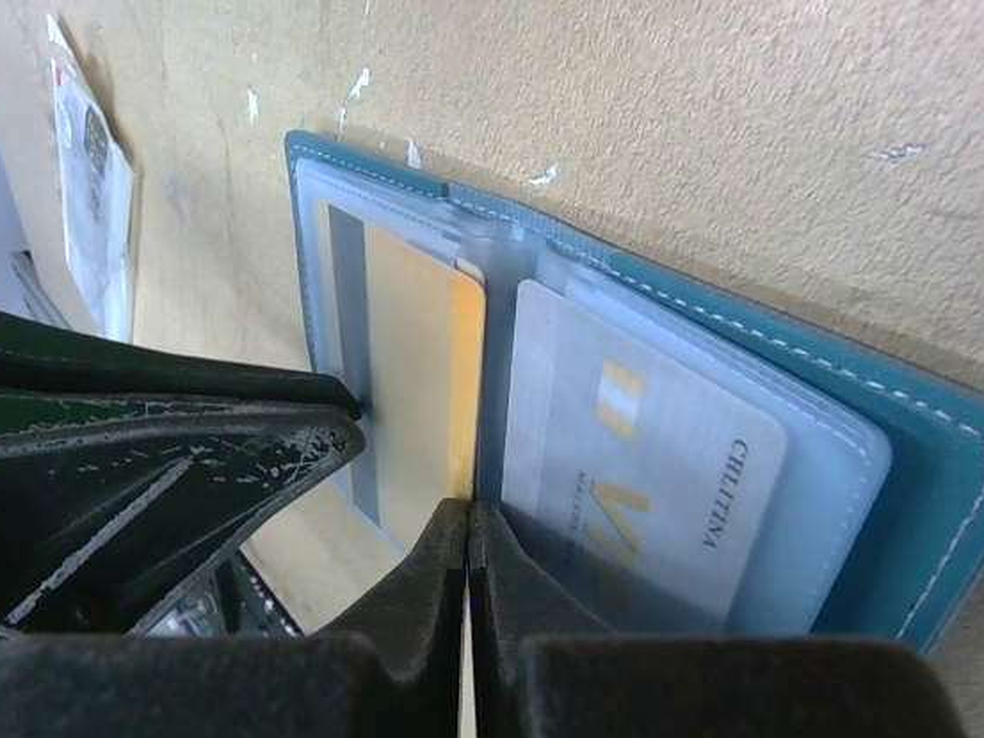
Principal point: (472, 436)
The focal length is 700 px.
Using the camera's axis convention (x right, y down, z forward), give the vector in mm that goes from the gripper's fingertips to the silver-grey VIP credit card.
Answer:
(27, -11, -44)
